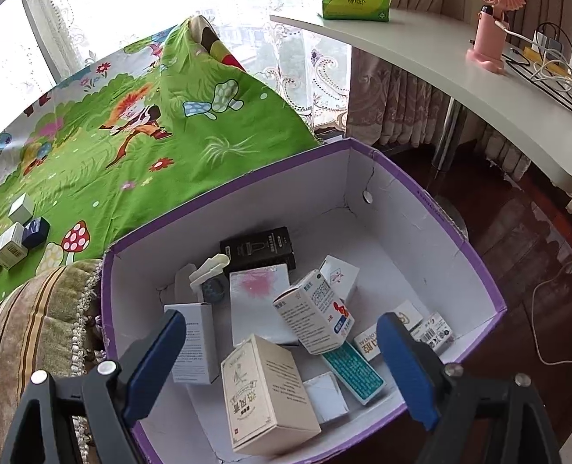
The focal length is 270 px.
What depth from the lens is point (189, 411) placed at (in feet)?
0.739

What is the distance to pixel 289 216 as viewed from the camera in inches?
13.44

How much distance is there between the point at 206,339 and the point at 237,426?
0.097 meters

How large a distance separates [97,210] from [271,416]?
30.9 cm

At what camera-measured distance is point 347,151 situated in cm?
29.5

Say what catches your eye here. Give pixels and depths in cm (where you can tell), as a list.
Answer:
- black carton (258, 245): 30.6 cm
- pink fan (492, 13)
- cream carton (266, 396): 17.3 cm
- white desk (445, 58): 25.1 cm

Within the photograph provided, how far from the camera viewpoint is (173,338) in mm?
94

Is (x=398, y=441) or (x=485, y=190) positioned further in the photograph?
(x=485, y=190)

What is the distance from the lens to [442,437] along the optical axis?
4.1 centimetres

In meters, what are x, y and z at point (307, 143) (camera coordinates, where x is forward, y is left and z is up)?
(0.302, -0.025, 0.103)

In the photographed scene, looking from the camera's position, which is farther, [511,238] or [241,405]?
[511,238]

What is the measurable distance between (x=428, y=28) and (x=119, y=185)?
62.0cm

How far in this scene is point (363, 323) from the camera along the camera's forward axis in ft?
0.910

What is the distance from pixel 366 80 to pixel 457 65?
650mm

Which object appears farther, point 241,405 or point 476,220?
point 476,220

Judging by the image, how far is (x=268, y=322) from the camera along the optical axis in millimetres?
258

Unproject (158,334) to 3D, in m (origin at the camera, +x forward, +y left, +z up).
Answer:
(0.087, 0.047, -0.038)

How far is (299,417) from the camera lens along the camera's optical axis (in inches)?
6.71
